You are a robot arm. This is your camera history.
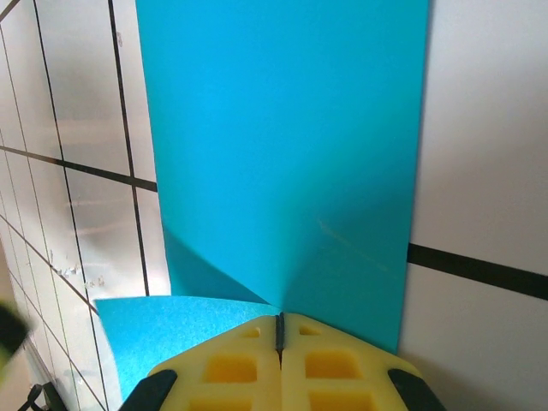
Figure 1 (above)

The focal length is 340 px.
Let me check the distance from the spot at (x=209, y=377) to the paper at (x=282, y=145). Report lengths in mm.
53 mm

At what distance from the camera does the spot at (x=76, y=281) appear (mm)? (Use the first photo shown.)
251 mm

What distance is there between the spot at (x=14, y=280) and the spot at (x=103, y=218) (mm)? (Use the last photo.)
459 mm

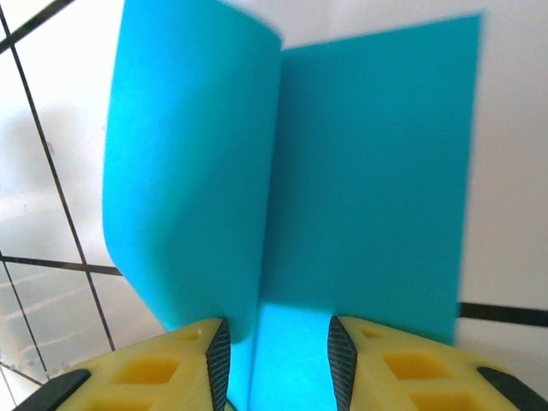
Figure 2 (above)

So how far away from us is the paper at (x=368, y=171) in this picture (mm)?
76 mm

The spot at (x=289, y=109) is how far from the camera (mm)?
81 mm

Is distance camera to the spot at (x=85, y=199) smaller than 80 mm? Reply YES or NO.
NO

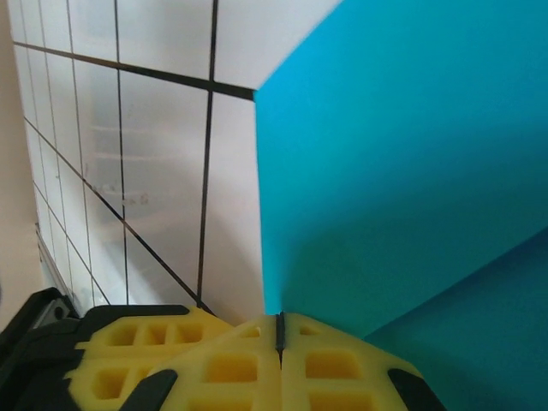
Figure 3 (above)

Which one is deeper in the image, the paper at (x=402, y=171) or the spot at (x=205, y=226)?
the spot at (x=205, y=226)

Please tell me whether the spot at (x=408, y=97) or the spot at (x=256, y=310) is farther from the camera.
the spot at (x=256, y=310)

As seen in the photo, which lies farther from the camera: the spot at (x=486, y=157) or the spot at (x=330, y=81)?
the spot at (x=330, y=81)

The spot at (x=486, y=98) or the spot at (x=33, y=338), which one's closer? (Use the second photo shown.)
the spot at (x=486, y=98)

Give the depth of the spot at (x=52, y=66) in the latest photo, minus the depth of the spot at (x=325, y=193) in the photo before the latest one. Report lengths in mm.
234 mm

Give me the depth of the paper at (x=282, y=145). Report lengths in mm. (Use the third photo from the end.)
81 mm

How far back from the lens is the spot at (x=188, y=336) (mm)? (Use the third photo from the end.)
134 mm

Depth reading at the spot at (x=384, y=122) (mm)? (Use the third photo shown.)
70 mm

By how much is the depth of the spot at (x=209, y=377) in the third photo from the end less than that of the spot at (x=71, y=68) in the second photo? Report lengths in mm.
52 mm

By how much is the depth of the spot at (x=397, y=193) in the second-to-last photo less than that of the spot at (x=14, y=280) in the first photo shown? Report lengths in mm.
437 mm

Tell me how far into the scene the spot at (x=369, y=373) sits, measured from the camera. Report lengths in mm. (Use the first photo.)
62 mm

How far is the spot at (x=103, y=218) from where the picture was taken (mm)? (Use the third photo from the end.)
182 mm

